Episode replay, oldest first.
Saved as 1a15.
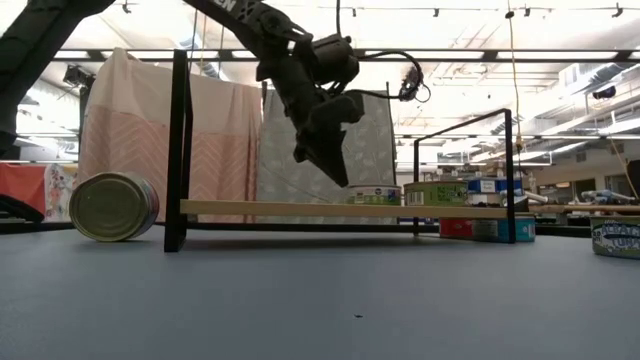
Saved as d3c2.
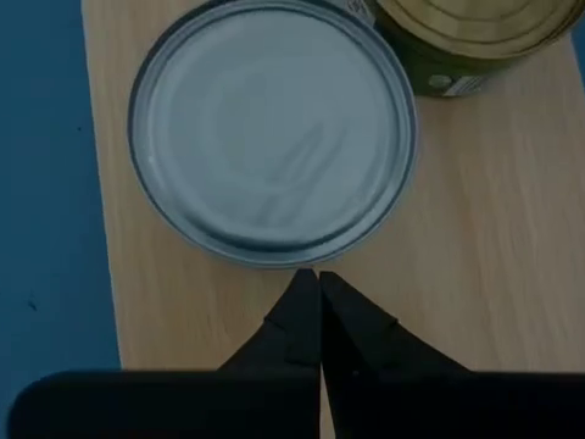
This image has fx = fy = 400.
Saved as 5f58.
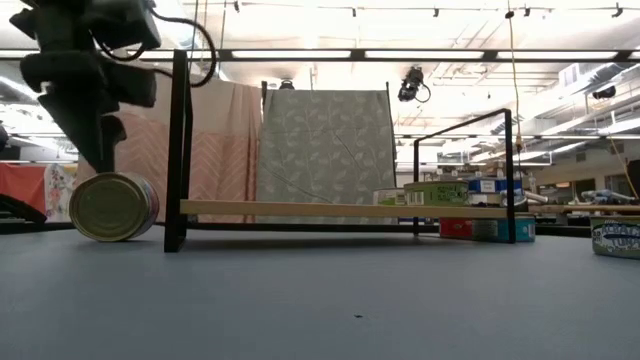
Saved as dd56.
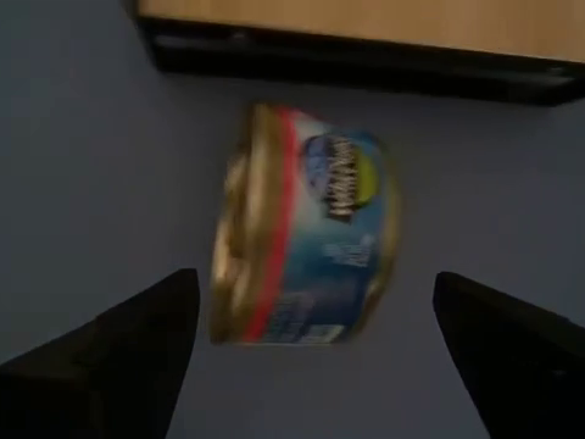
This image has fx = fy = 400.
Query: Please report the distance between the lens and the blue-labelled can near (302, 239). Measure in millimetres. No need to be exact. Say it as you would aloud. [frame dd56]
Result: one hundred ten millimetres
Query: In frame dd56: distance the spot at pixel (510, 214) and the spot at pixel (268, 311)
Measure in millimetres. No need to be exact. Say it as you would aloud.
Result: one hundred sixty millimetres
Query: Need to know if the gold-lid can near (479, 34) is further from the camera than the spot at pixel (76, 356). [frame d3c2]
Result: no
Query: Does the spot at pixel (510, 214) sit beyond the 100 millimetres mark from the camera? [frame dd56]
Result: yes
